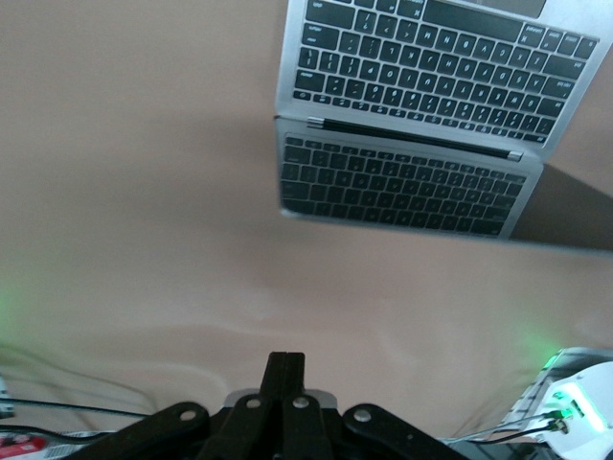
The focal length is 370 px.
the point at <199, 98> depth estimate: 33.8 centimetres.
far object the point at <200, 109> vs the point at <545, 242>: The point at <545, 242>.
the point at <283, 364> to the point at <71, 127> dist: 32.1 centimetres.
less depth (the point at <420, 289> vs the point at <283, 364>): The point at <283, 364>.
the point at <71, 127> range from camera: 33.9 centimetres.
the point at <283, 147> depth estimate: 36.7 centimetres.
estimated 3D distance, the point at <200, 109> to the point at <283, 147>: 8.5 centimetres.
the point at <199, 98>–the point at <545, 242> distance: 44.3 centimetres.
